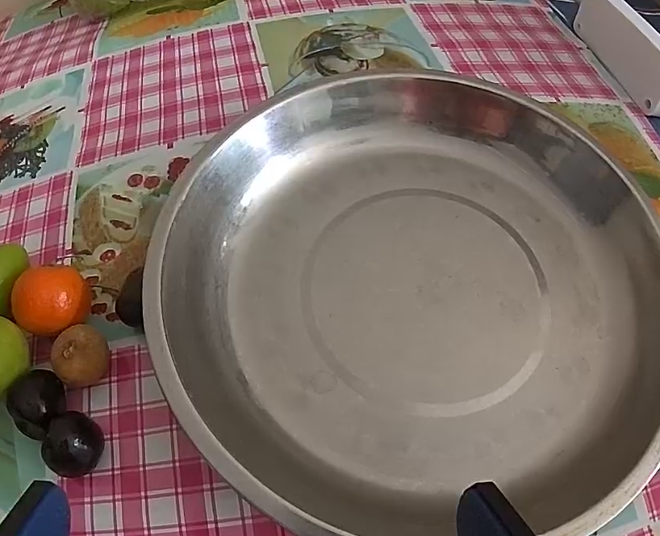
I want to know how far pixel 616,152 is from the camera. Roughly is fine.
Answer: 27 cm from the camera.
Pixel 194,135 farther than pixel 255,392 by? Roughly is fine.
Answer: 8 cm behind.
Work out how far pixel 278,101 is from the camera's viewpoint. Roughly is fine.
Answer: It's roughly 24 cm from the lens.
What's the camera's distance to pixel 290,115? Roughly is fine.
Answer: Roughly 24 cm.
